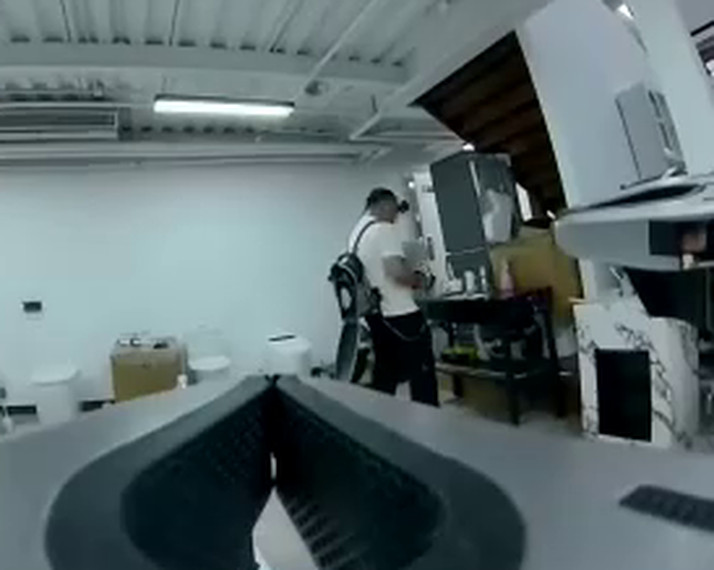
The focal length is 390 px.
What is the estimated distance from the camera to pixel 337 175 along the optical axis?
454.9 cm

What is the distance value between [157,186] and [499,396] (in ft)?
11.652

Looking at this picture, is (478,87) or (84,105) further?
(478,87)

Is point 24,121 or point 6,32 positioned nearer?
point 6,32

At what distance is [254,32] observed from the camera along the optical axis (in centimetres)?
230.2

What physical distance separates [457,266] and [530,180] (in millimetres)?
1845

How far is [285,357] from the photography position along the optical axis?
375.5cm

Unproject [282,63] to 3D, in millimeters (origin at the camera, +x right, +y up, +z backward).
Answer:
(-515, 1679, -2628)

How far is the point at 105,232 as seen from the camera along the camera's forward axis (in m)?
3.236

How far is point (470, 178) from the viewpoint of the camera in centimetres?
324.5

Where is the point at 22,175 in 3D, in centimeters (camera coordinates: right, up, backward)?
(-318.1, 91.7, -278.1)

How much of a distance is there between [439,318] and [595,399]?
1129mm

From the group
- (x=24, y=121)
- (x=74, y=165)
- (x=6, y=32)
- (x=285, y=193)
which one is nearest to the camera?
(x=6, y=32)

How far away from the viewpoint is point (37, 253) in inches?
114.30

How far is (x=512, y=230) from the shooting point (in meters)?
3.339

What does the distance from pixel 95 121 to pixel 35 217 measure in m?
1.170

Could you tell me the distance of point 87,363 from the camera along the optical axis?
316.1 cm

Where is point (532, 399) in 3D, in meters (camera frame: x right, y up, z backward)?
(1.265, -0.842, -2.880)

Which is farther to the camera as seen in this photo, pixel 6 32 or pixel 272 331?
pixel 272 331

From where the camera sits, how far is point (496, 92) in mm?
3453

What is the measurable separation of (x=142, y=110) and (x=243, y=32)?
58.40 inches

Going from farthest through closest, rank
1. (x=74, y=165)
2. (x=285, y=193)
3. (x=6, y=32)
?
(x=285, y=193), (x=74, y=165), (x=6, y=32)

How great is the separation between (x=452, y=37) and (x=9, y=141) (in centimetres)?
390.7
